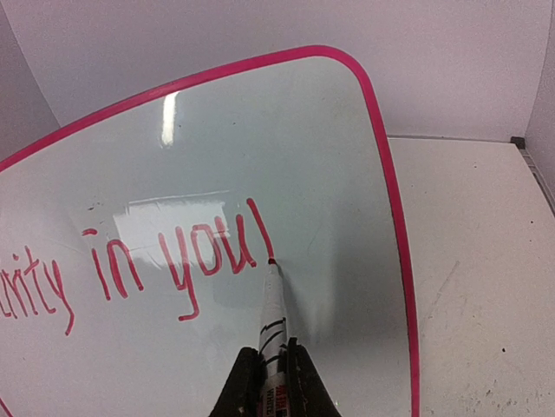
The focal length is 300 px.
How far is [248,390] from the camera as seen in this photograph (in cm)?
7.2

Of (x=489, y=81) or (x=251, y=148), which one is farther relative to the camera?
(x=489, y=81)

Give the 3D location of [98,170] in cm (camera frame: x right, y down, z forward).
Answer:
(-8.4, -1.9, 12.8)

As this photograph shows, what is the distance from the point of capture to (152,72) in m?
0.549

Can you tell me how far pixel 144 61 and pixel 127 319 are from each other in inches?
22.39

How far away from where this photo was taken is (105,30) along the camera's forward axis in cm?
48.9

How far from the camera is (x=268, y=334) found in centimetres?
9.3

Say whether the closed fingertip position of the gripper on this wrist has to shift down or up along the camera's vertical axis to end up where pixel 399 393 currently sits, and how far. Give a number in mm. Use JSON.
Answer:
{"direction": "down", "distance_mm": 55}

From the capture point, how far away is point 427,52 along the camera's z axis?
38.8 cm

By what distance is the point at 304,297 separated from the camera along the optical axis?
134 millimetres

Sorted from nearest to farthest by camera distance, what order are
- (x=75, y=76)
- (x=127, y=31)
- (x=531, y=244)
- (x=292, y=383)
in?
(x=292, y=383)
(x=531, y=244)
(x=127, y=31)
(x=75, y=76)

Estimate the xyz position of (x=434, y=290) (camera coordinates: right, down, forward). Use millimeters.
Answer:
(173, 86, 277)

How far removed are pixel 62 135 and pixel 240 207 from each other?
10.2 centimetres

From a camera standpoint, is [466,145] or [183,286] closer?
[183,286]

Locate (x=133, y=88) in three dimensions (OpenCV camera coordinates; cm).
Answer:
(-31.0, -27.3, 58.9)

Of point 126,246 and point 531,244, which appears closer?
point 126,246

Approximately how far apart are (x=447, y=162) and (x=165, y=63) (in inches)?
21.58

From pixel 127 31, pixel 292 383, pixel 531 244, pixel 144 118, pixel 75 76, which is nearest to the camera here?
pixel 292 383

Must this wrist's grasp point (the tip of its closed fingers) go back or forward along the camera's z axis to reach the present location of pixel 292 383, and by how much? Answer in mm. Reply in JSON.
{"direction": "back", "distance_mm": 23}

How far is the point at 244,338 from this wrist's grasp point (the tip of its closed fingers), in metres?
0.048

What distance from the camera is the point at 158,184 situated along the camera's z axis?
129 mm

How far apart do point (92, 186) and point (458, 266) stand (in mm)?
346

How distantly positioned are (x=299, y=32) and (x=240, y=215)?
41.9cm

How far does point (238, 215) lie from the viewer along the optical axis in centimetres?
13.1

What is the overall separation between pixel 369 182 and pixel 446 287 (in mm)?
229

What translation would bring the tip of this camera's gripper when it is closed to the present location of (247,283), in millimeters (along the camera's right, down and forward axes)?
(-13, -17, 41)

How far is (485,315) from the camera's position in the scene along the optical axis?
0.238 meters
